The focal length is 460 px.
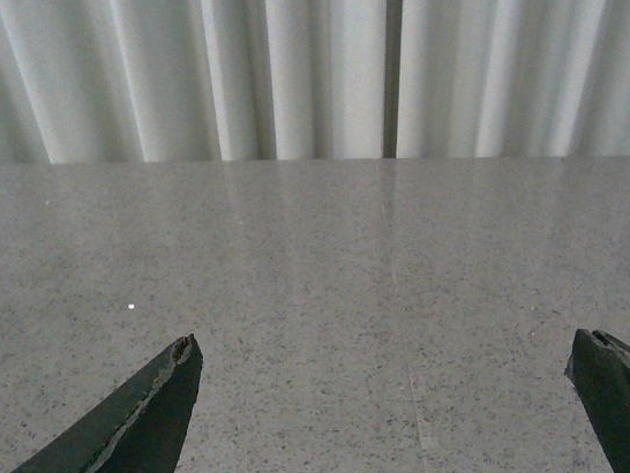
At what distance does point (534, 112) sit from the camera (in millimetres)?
668

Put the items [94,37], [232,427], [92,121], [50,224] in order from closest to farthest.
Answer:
1. [232,427]
2. [50,224]
3. [94,37]
4. [92,121]

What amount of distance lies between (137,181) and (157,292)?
27.6 cm

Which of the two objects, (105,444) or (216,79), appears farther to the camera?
(216,79)

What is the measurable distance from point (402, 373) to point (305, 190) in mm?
319

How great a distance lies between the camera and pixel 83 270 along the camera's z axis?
432 millimetres

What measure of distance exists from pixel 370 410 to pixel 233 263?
0.207 meters

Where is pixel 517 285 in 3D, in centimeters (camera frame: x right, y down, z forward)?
(17.6, 4.3, 38.9)

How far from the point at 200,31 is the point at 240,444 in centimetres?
56.9

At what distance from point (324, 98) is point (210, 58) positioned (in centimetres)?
16.9

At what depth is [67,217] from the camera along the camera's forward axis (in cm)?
53.6

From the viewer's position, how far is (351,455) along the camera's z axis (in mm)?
255

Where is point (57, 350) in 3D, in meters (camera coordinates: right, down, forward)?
(-0.187, 0.083, 0.339)

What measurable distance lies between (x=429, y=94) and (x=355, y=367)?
465mm

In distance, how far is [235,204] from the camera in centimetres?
55.0

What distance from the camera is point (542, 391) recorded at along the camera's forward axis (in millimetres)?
288

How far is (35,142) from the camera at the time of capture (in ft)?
2.383

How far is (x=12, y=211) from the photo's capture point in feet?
1.821

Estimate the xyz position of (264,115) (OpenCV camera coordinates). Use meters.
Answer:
(-0.074, -0.180, 0.693)

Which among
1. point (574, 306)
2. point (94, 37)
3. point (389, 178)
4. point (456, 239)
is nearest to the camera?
point (574, 306)

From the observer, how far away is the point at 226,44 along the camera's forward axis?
62.8 centimetres

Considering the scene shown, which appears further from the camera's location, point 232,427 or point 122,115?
point 122,115
